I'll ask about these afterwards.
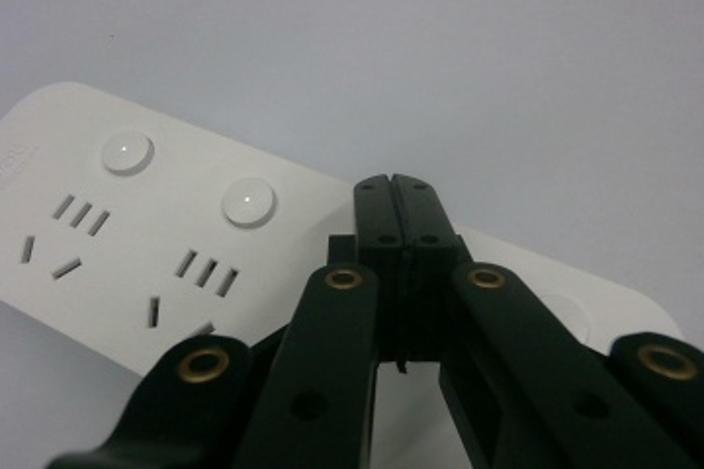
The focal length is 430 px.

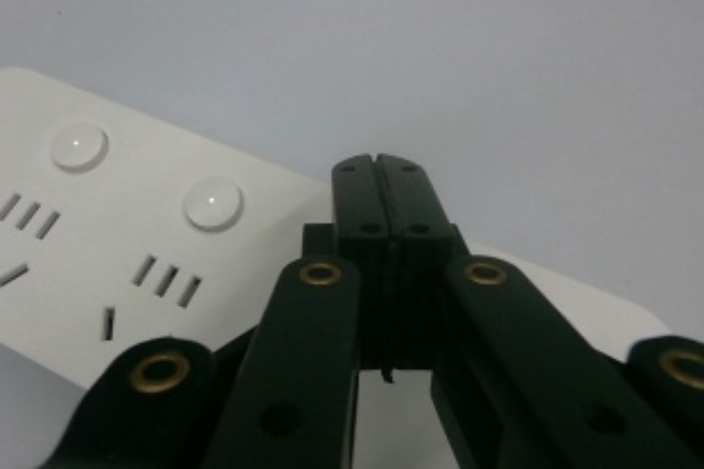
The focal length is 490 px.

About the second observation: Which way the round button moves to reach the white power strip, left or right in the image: left.
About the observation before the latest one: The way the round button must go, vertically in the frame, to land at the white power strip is down.
